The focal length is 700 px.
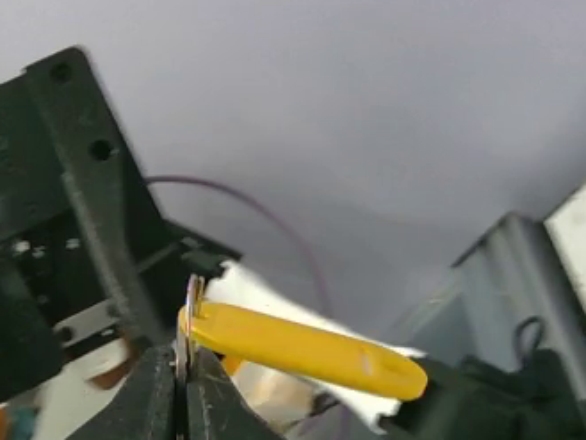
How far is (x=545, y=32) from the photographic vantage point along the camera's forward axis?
673 millimetres

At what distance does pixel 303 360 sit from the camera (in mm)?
135

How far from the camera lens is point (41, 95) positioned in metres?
0.222

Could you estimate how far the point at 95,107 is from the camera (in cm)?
22.5

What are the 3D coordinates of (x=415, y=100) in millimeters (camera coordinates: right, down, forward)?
(116, -114, 709)

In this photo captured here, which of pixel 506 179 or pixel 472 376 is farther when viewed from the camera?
pixel 506 179

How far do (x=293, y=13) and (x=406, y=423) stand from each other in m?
0.372

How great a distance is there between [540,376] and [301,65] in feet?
1.148

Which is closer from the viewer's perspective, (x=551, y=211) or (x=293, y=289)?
(x=551, y=211)

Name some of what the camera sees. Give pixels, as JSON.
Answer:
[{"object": "keyring", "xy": [305, 350]}]

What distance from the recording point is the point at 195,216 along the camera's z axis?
2.609 feet

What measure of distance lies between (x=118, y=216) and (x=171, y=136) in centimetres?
53.4

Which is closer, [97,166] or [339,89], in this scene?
[97,166]

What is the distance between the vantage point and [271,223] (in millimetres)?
792

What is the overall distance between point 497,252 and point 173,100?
14.72 inches

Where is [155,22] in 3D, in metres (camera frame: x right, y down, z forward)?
(-0.128, -0.183, 0.654)

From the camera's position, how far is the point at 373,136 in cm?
73.0

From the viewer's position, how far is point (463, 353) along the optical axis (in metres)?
0.744
